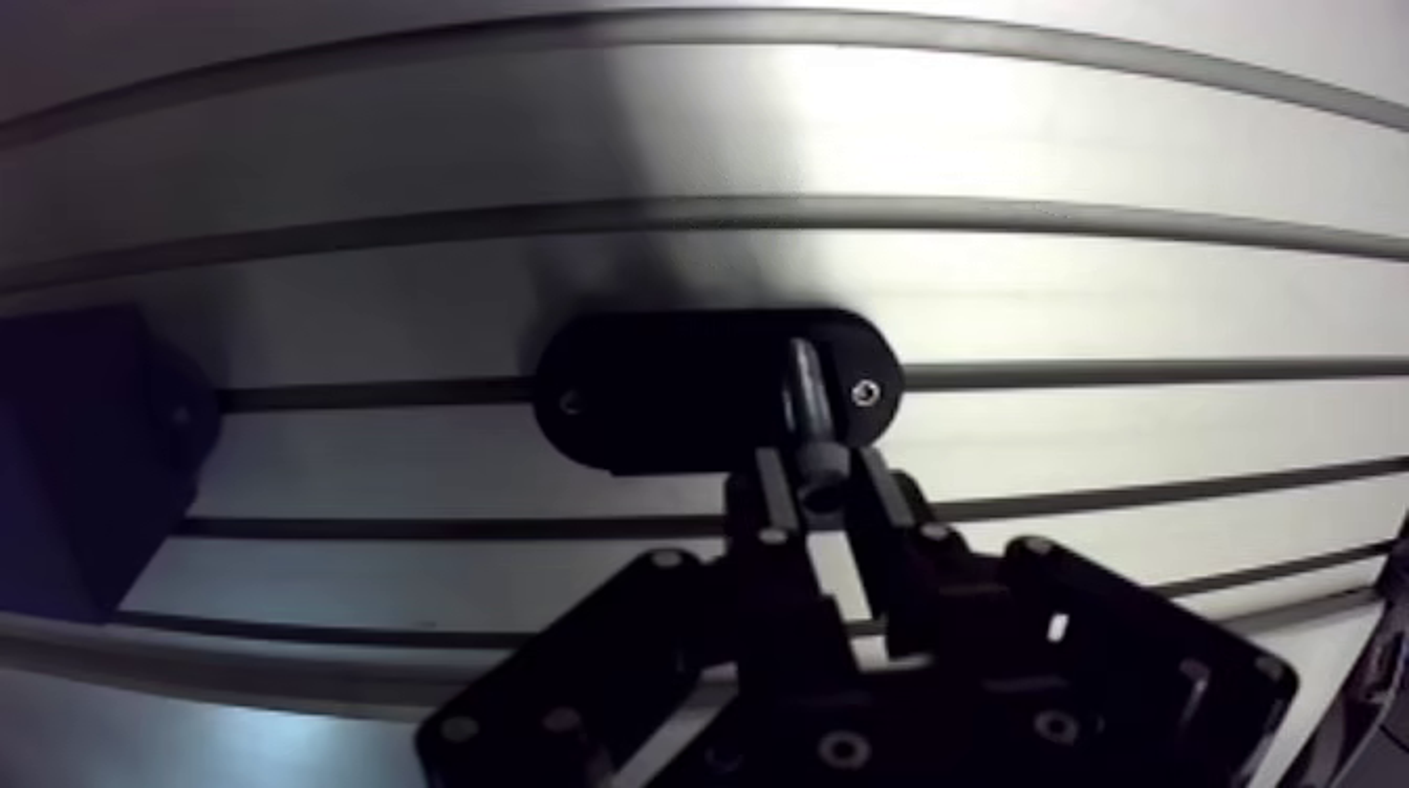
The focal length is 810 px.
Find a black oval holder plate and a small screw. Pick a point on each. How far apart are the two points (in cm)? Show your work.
Black oval holder plate: pixel (648, 395), depth ≈ 22.0 cm
Small screw: pixel (869, 392), depth ≈ 22.4 cm
Gap across the image ≈ 6.2 cm
Depth gap = 22.4 - 22.0 = 0.4 cm
Total distance = √(gap across the image² + depth gap²) = √(6.2² + 0.4²) = 6.2 cm
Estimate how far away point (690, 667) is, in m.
0.13
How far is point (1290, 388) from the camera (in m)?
0.24
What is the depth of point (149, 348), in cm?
21.6
